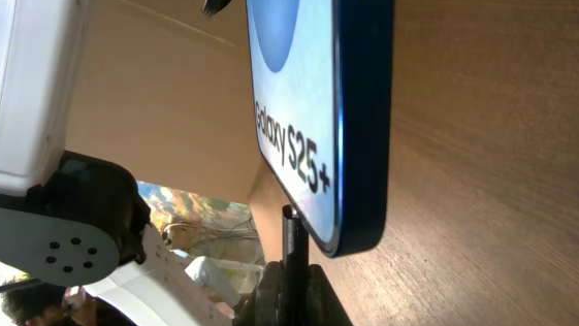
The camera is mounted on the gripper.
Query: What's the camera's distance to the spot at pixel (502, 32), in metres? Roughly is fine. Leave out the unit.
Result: 0.33
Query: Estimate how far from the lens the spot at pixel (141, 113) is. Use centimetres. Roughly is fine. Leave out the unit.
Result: 81
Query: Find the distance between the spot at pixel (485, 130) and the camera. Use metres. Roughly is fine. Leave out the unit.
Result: 0.32
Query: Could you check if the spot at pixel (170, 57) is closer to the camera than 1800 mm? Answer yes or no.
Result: yes
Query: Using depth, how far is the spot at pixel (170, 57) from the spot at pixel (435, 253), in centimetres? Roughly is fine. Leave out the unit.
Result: 69
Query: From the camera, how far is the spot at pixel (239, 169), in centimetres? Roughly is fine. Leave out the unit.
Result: 93
